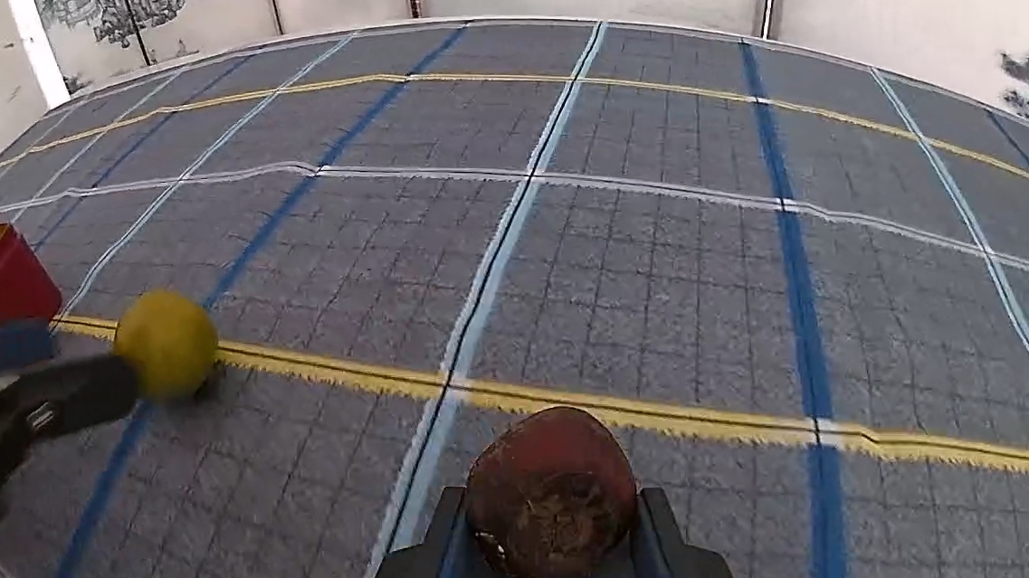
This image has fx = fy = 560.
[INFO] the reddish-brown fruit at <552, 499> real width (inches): 1.4
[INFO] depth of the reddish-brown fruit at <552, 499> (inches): 4.0
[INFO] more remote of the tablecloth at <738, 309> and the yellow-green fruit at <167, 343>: tablecloth
